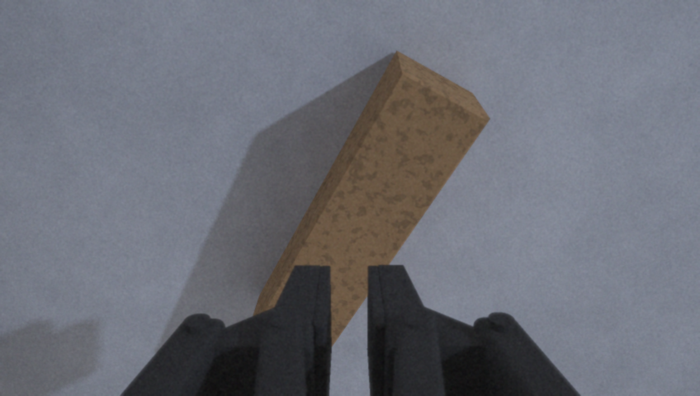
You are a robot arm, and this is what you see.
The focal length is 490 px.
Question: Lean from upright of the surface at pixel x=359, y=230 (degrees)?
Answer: 90

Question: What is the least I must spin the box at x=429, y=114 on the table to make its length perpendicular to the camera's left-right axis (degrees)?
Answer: 24

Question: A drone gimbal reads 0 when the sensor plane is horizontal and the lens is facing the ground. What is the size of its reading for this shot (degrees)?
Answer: 27

